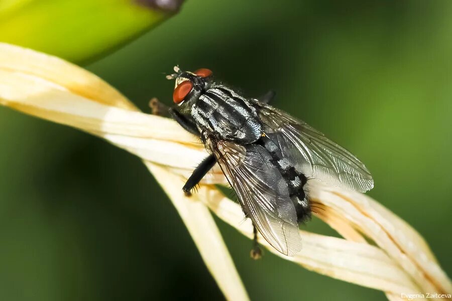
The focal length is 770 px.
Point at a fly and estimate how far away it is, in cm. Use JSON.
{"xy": [261, 155], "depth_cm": 4.6}
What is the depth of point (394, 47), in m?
0.05
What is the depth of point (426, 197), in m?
0.05
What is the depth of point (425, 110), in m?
0.05
